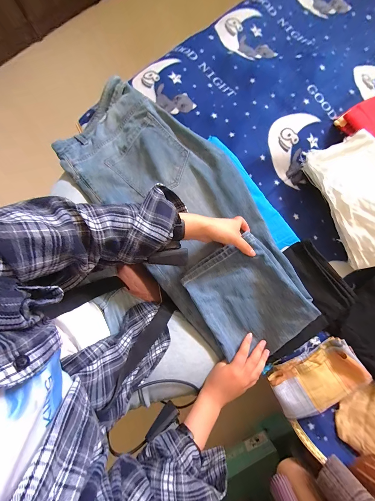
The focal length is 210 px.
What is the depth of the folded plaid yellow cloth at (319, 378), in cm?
43.0
